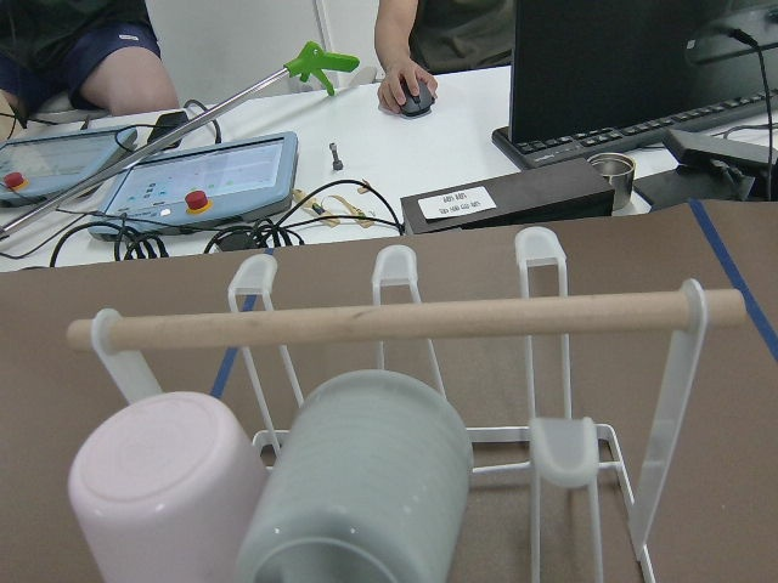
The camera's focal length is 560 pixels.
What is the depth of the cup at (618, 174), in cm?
72.8
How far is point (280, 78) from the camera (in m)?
1.02
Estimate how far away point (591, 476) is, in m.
0.17
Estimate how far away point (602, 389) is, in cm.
37.7
